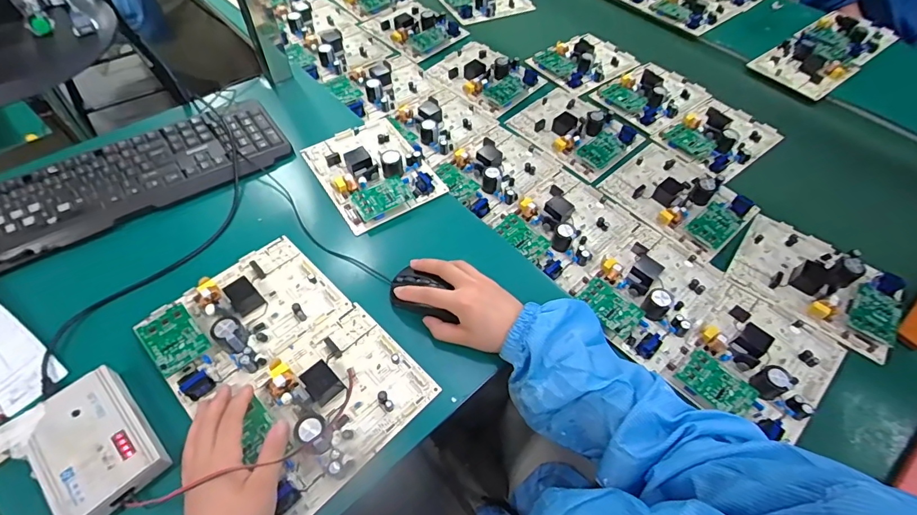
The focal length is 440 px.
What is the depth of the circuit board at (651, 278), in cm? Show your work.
Opposite edges: (562, 261), (697, 337)
Physical size: about 19.9 cm
Apparent size = sqrt((697 - 562)^2 + (337 - 261)^2) = 155 px
Distance = focal length * physical size / apparent size = 440 * 19.9 / 155 = 56.5 cm
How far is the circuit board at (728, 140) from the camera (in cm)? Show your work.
Opposite edges: (658, 133), (783, 137)
Physical size: about 21.4 cm
Apparent size = sqrt((783 - 658)^2 + (137 - 133)^2) = 125 px
Distance = focal length * physical size / apparent size = 440 * 21.4 / 125 = 75.3 cm
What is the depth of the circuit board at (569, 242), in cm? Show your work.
Opposite edges: (486, 221), (641, 225)
Physical size: about 22.0 cm
Apparent size = sqrt((641 - 486)^2 + (225 - 221)^2) = 155 px
Distance = focal length * physical size / apparent size = 440 * 22.0 / 155 = 62.5 cm
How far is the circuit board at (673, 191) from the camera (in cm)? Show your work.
Opposite edges: (622, 164), (741, 231)
Physical size: about 20.3 cm
Apparent size = sqrt((741 - 622)^2 + (231 - 164)^2) = 137 px
Distance = focal length * physical size / apparent size = 440 * 20.3 / 137 = 65.2 cm
